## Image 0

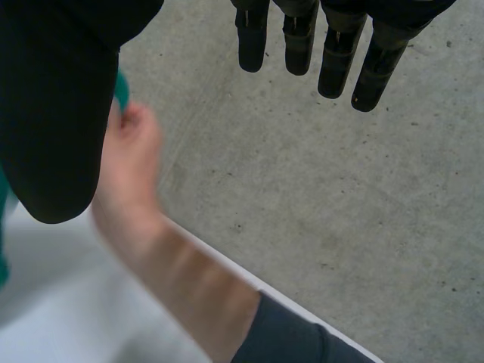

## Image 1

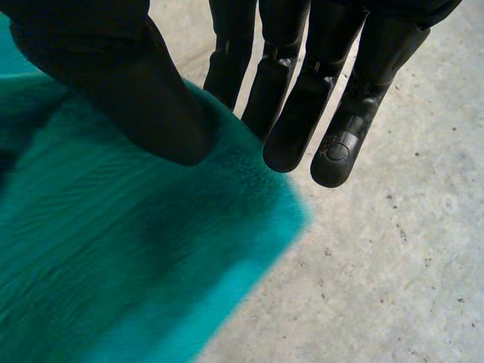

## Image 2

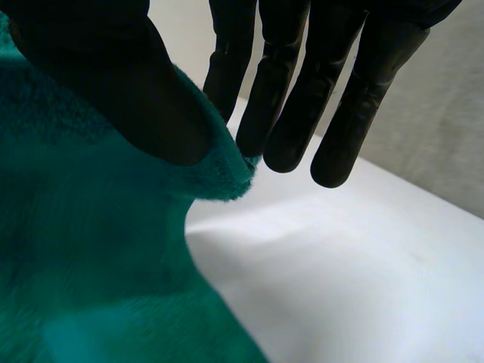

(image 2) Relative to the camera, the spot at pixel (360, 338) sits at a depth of 20.9 centimeters.
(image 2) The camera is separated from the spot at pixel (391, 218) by 39.0 centimeters.
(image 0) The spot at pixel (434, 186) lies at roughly 57.4 centimeters from the camera.
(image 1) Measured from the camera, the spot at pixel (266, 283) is 53.3 centimeters away.
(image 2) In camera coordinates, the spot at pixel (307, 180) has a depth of 44.1 centimeters.
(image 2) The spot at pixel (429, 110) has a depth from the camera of 51.4 centimeters.
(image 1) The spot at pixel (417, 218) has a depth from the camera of 62.7 centimeters.
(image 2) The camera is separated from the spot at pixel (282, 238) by 29.4 centimeters.
